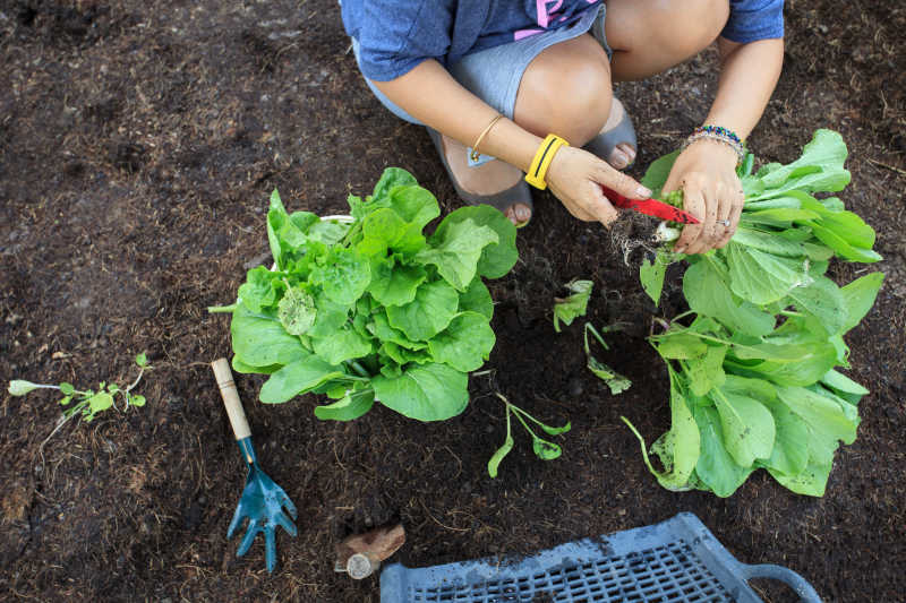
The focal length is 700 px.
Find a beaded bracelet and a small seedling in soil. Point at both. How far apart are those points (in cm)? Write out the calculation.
Beaded bracelet: at (718, 137), depth: about 85.8 cm
Small seedling in soil: at (86, 396), depth: about 105.5 cm
Difference in the image plane: about 94.2 cm
Depth difference = 105.5 - 85.8 = 19.7 cm
Total distance = sqrt(difference in the image plane^2 + depth difference^2) = sqrt(94.2^2 + 19.7^2) = 96.2 cm
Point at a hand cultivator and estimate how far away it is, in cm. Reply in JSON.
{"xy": [258, 483], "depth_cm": 102.1}
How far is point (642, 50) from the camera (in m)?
0.991
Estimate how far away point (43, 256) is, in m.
1.137
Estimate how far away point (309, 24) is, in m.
1.266
